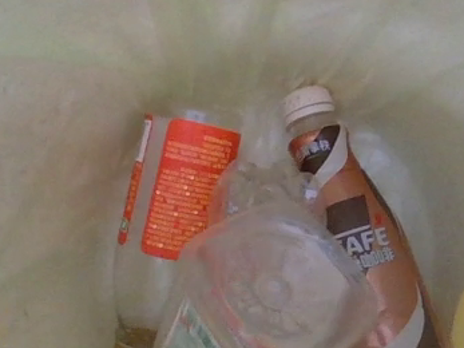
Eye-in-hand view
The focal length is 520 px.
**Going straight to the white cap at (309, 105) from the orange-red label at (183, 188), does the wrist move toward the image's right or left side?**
right

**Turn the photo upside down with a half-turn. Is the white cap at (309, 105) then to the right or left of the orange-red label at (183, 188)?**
left

